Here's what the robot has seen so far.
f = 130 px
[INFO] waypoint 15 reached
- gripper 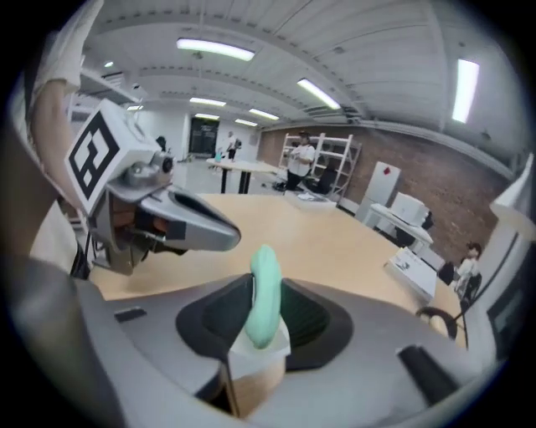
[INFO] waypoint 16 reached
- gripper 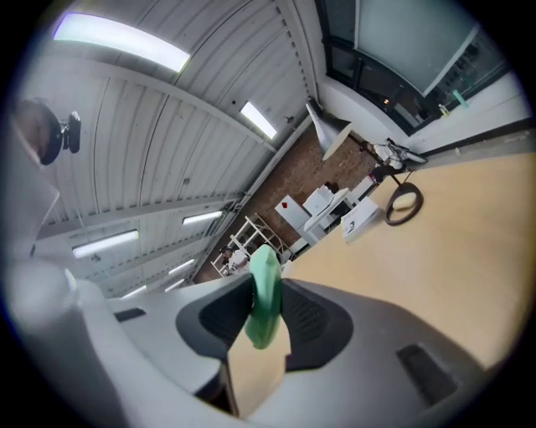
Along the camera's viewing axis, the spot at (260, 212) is 4.4 m out.
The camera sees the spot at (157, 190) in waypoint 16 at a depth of 1.8 m.
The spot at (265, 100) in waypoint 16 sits 2.0 m from the camera.
